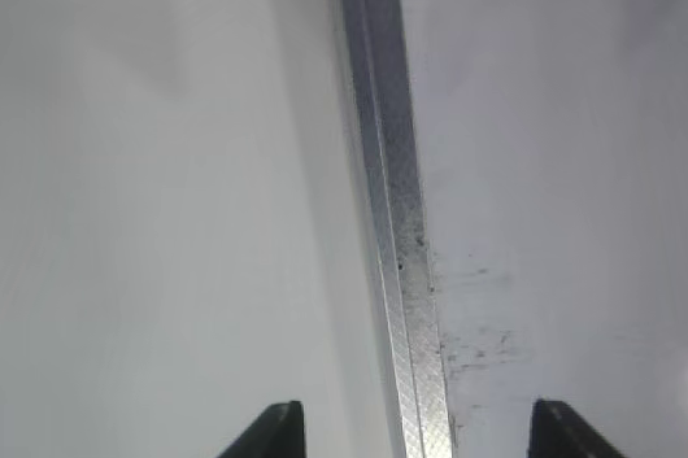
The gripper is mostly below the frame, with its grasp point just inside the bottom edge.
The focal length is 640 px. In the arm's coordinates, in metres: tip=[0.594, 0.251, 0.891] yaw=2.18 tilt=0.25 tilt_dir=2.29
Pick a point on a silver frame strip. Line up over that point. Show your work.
Silver frame strip: at (373, 21)
Going straight down, the gripper lands at: (346, 285)
Error right in the image: about 0.008 m
Error up in the image: about 0.078 m
Image right, in the arm's axes = (cos(yaw), sin(yaw)) = (cos(2.18), sin(2.18)) = (-0.572, 0.820)
Image up, in the arm's axes = (-sin(yaw), cos(yaw)) = (-0.820, -0.572)
Move = error right * image right + error up * image up = 0.008 * (-0.572, 0.820) + 0.078 * (-0.820, -0.572) = (-0.069, -0.038) m
Goal = tip + move = (0.594, 0.251) + (-0.069, -0.038) = (0.525, 0.213) m
Distance to move = sqrt((-0.069)^2 + (-0.038)^2) = 0.079 m
Lined up to begin with (within 0.02 m)? 0.079 >= 0.02, so no
